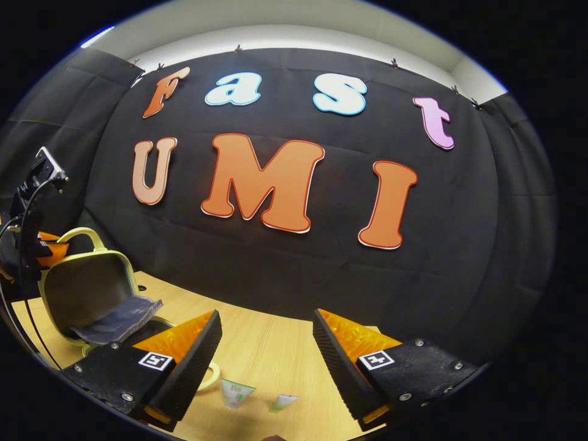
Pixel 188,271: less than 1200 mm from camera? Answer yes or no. yes
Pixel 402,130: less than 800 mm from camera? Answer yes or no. yes
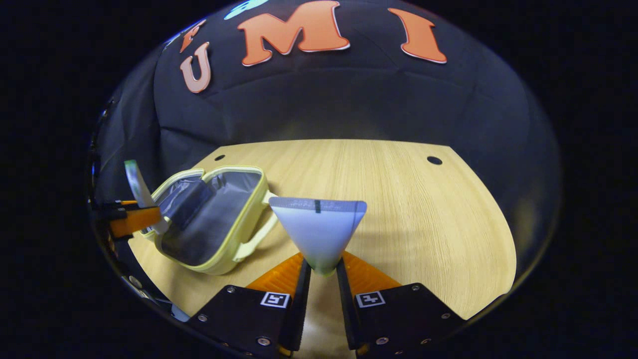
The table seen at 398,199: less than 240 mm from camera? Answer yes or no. no
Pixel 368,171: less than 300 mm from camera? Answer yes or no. no
